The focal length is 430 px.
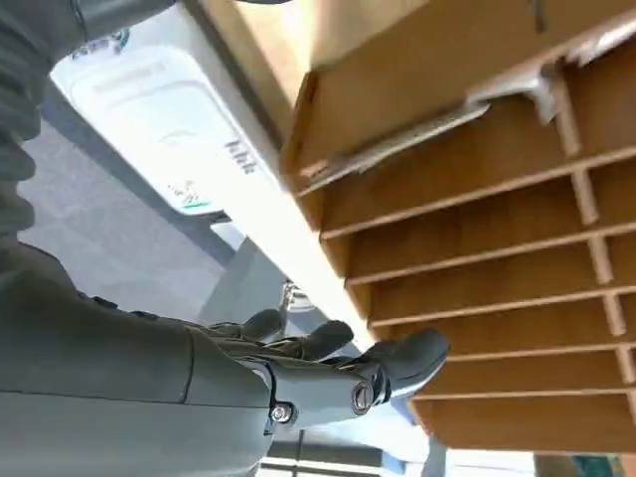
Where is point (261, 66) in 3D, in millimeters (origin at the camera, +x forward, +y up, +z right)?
(215, 86, -28)

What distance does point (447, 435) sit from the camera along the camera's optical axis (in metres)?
0.224

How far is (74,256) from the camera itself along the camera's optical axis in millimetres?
2048

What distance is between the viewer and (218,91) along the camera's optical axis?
19.6cm

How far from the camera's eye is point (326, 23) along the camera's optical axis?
194 mm

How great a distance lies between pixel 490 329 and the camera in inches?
7.61

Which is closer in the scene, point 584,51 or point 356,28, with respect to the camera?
point 584,51

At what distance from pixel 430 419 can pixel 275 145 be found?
167mm

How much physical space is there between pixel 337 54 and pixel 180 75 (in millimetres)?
73

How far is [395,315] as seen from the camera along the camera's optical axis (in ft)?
0.642

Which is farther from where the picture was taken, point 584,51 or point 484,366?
point 484,366

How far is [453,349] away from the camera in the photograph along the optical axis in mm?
197

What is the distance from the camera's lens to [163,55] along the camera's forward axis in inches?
7.18

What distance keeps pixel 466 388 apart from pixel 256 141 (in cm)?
15.9

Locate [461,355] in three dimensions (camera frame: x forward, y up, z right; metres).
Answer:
(0.193, -0.053, 0.065)

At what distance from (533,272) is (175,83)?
17.3 centimetres
